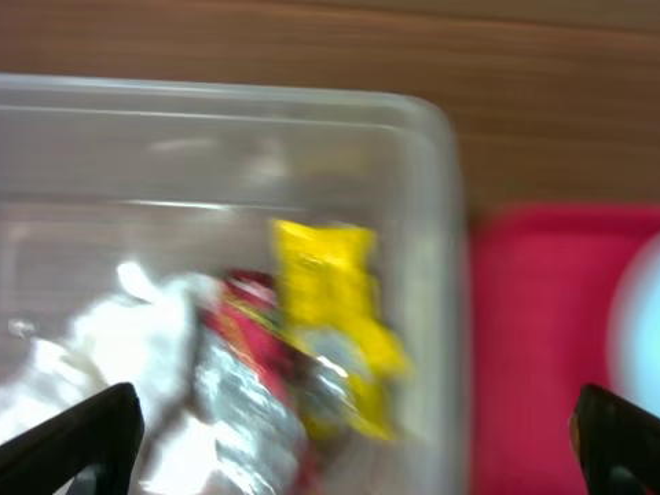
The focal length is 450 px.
Q1. Pixel x=656, y=385 — depth?
[A] 9.2 inches
[B] 4.2 inches
A1. A

Q2. What's the distance to pixel x=354, y=410 from the camera position?
[A] 40.5 inches
[B] 18.8 inches
[C] 8.7 inches
[D] 87.4 inches
A2. C

Q3. need distance pixel x=656, y=385 to pixel x=634, y=249
[A] 1.8 inches
[B] 5.7 inches
[C] 1.0 inches
[D] 3.2 inches
A3. D

Q4. Quick one: depth of pixel x=268, y=384?
[A] 5.3 inches
[B] 8.2 inches
A4. B

Q5. Depth estimate for pixel x=634, y=249, please.
[A] 10.3 inches
[B] 19.3 inches
[C] 5.5 inches
A5. A

Q6. depth of pixel x=510, y=305
[A] 10.1 inches
[B] 6.2 inches
A6. A

